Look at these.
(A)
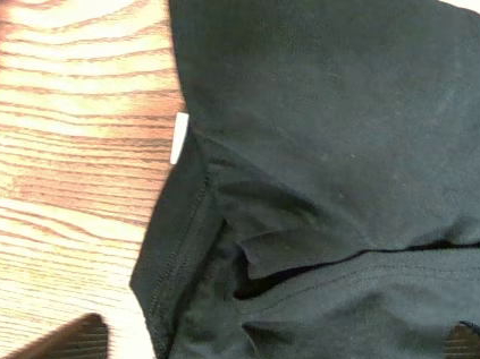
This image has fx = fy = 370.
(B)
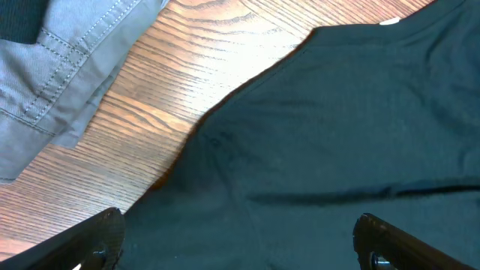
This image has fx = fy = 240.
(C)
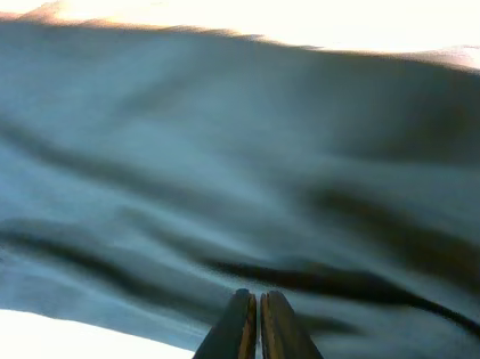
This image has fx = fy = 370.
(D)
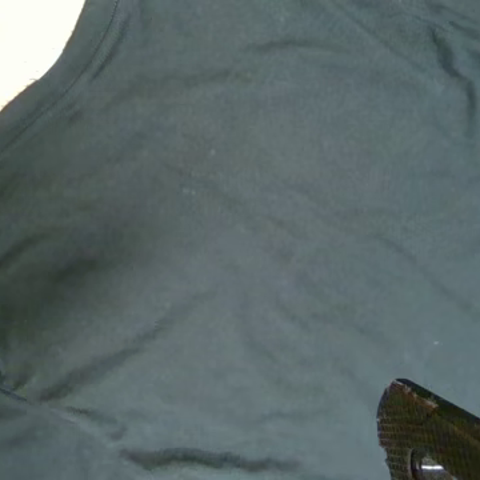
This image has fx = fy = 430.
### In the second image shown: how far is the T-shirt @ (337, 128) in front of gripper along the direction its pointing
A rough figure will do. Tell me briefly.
Something like 18 cm.

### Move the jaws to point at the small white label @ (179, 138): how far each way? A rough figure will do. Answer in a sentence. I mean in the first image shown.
Move 5 cm to the left and 2 cm up to align with the small white label @ (179, 138).

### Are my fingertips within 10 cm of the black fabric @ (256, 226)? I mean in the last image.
No

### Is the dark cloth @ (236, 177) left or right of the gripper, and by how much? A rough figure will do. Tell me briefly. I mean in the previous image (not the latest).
Around 1 cm to the left.

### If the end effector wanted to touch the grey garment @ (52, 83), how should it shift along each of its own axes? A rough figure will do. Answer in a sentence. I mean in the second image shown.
Travel 12 cm to the left, 3 cm up and 9 cm forward.

